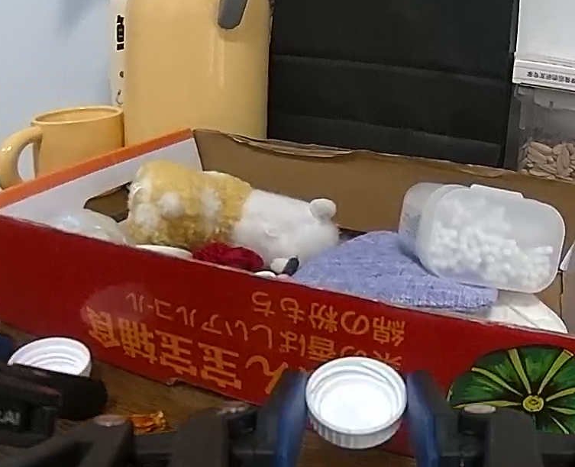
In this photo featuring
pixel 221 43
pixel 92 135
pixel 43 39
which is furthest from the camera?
pixel 43 39

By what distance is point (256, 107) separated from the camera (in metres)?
0.52

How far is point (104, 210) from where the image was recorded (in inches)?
14.66

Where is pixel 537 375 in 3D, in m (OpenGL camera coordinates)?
(0.084, -0.049, -0.176)

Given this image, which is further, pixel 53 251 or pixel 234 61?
pixel 234 61

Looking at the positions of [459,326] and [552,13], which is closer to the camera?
[459,326]

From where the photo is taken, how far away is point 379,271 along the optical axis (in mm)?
255

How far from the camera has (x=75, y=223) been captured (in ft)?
0.96

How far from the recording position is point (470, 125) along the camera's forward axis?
519 mm

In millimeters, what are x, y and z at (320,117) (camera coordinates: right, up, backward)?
(33, 121, -588)

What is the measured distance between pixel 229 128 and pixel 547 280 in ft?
1.08

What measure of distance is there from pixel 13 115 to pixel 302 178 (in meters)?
0.76

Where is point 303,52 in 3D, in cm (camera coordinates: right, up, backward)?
(1.4, 19.1, -57.9)

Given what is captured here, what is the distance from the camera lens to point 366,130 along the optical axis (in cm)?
56.9

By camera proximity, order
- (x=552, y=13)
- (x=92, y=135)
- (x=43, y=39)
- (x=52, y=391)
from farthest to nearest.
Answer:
1. (x=43, y=39)
2. (x=552, y=13)
3. (x=92, y=135)
4. (x=52, y=391)

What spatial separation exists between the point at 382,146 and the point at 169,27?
24.1cm

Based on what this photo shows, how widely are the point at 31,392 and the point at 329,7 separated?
0.50 metres

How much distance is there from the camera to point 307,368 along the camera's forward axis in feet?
0.71

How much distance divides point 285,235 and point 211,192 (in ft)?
0.17

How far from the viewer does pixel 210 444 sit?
0.08 metres

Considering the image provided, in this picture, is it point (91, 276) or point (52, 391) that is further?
point (91, 276)

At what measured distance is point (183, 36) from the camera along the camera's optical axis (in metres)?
0.47

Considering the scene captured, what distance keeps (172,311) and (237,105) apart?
11.89 inches
